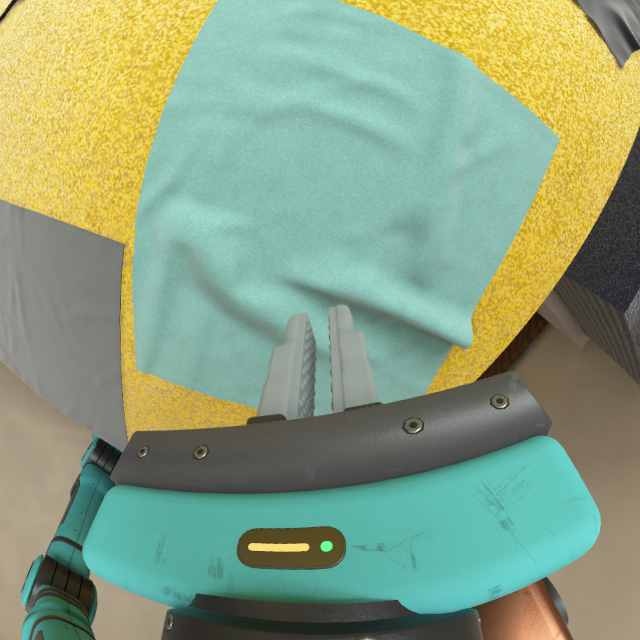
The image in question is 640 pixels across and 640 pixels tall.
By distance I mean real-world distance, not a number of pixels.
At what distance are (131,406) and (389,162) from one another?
1.562 ft

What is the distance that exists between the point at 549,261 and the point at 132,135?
1.560ft

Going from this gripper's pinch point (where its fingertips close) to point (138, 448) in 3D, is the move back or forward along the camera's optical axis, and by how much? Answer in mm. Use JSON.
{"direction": "back", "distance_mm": 87}

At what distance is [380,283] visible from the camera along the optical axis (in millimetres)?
267

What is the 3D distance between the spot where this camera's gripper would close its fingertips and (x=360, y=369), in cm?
5.9

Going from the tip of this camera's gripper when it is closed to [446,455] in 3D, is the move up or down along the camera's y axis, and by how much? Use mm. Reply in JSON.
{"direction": "down", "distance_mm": 23}

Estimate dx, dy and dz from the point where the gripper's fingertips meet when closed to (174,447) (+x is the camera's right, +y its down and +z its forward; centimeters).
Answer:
(-4.0, 3.1, -8.9)

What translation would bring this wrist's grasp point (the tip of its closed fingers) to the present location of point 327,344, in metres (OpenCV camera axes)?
(0.007, 0.022, 0.146)

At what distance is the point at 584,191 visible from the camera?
21.4cm

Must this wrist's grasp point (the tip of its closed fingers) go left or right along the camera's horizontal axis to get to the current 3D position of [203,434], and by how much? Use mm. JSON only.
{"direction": "left", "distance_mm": 32}

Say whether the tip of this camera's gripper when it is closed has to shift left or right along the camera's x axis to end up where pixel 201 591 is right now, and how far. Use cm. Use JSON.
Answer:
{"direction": "left", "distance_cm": 2.1}

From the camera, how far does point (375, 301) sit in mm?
264

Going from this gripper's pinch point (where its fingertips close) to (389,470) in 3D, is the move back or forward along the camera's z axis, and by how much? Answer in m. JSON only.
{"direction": "back", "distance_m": 0.105}

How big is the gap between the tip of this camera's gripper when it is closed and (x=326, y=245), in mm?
129

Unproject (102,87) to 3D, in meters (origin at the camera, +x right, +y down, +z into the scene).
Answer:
(-0.230, -0.246, 0.168)

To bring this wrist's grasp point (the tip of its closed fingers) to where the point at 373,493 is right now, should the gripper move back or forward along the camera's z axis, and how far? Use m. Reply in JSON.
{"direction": "back", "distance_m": 0.109}

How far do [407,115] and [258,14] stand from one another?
172mm

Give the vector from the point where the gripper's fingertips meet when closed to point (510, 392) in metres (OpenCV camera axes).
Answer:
(0.043, 0.014, -0.098)

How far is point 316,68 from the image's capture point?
0.180 m

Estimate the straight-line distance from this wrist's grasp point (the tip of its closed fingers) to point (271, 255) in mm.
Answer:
137
